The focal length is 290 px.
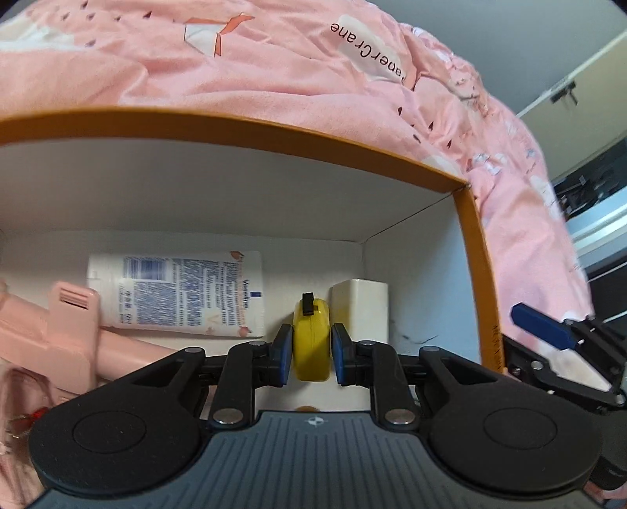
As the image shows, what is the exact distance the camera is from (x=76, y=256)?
5.47 inches

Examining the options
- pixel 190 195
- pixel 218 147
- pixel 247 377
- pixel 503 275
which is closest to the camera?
pixel 247 377

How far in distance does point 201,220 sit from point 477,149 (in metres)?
0.558

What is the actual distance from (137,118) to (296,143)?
0.061 m

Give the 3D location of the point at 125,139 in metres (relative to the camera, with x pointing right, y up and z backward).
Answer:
(-0.069, 0.045, -0.083)

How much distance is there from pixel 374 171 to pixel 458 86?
28.51 inches

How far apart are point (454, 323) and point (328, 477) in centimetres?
14.4

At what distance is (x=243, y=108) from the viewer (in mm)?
186

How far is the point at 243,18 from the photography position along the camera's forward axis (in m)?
0.282

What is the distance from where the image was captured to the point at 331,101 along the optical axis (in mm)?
230

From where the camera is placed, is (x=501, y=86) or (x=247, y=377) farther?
(x=501, y=86)

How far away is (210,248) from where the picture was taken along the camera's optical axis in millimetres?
184

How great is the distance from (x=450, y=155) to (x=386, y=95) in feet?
0.442

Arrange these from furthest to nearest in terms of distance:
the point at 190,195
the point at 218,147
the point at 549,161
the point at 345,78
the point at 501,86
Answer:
1. the point at 549,161
2. the point at 501,86
3. the point at 345,78
4. the point at 190,195
5. the point at 218,147

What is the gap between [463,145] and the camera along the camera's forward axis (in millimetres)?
437

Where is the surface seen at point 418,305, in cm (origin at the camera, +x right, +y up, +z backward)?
(7.1, -3.0, -19.0)

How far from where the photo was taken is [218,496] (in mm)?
37

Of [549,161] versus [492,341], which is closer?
[492,341]

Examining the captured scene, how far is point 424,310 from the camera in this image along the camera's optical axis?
185 mm

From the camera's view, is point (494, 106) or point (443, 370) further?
point (494, 106)

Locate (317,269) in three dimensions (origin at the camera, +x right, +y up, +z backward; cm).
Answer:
(0.2, -0.5, -21.5)

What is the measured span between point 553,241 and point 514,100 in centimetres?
188.8

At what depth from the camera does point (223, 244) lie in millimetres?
188
